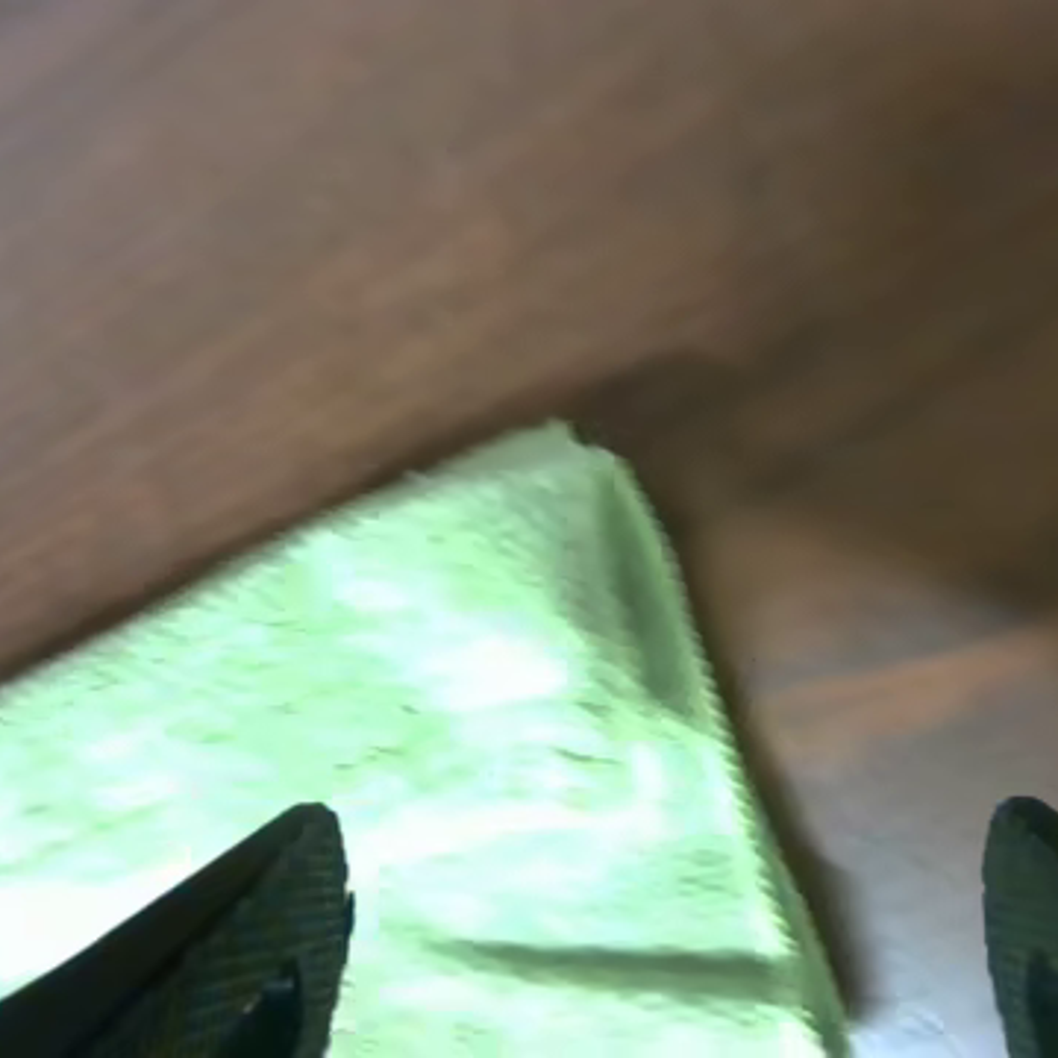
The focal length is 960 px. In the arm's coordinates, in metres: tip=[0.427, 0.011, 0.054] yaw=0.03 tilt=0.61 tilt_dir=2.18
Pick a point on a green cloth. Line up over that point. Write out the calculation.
Green cloth: at (430, 671)
Spot straight below the gripper: (793, 767)
Error right in the image ≈ -0.063 m
Error up in the image ≈ 0.015 m
Image right, in the arm's axes = (cos(yaw), sin(yaw)) = (cos(0.03), sin(0.03)) = (1.000, 0.030)
Image up, in the arm's axes = (-sin(yaw), cos(yaw)) = (-0.030, 1.000)
Move = error right · image right + error up · image up = -0.063 · (1.000, 0.030) + 0.015 · (-0.030, 1.000) = (-0.063, 0.013) m
Goal = tip + move = (0.427, 0.011) + (-0.063, 0.013) = (0.364, 0.024) m
Distance to move = √((-0.063)² + 0.013²) = 0.064 m
Lined up already (within 0.02 m)? 0.064 ≥ 0.02, so no
